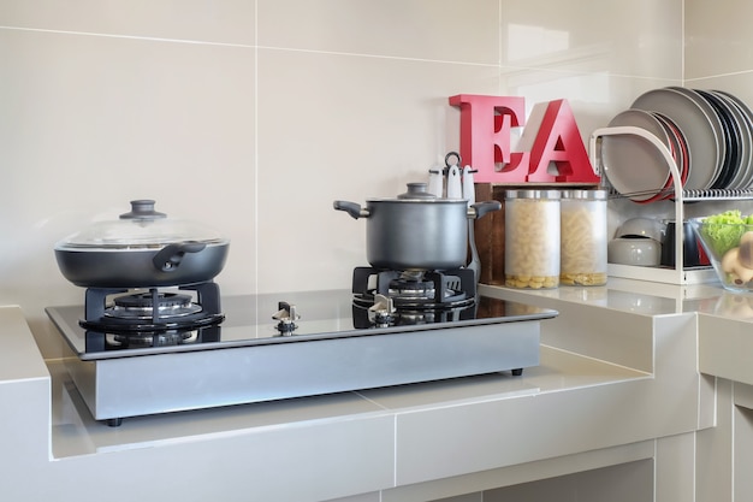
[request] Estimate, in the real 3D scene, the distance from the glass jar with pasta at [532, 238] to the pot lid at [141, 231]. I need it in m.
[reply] ~0.82 m
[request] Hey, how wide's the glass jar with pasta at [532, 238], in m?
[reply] ~0.10 m
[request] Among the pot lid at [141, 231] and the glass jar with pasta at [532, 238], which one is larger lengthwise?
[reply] the pot lid
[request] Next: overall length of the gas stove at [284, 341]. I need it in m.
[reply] ~0.75 m
